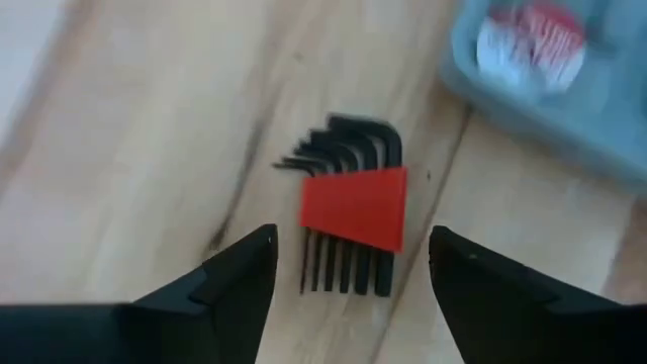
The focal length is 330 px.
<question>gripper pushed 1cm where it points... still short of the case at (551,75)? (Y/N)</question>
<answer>Y</answer>
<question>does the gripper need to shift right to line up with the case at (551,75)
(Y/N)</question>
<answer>Y</answer>
